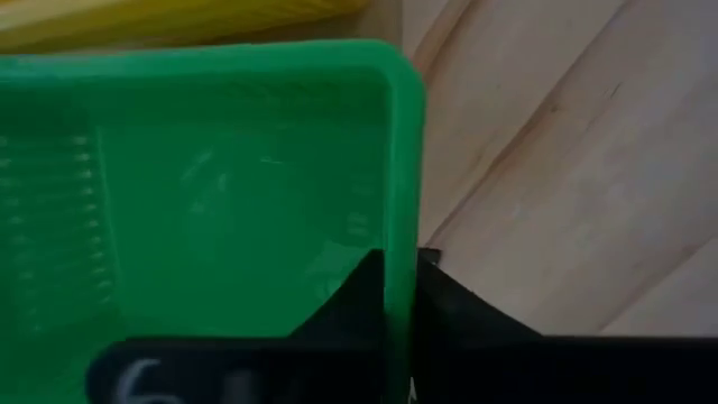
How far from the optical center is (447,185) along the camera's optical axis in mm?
275

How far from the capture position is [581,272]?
0.855 feet

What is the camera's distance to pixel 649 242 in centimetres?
24.3

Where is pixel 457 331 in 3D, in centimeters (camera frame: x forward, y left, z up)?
(6.2, -1.6, -2.1)

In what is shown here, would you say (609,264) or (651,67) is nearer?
(651,67)

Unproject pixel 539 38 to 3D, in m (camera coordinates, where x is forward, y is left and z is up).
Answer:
(0.236, -0.116, 0.109)

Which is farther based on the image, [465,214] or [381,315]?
[465,214]

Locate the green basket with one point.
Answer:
[202,201]

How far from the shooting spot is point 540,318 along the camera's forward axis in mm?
277

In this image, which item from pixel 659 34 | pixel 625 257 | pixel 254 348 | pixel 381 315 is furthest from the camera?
pixel 625 257

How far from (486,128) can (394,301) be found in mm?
216

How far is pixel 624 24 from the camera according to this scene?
0.726 ft

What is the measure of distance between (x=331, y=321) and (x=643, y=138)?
0.849 ft

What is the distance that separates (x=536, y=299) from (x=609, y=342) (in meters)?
0.27

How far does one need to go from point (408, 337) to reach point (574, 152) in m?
0.23

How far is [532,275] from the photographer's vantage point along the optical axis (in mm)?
271

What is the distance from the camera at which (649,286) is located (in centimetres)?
24.9

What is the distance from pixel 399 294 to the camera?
72mm
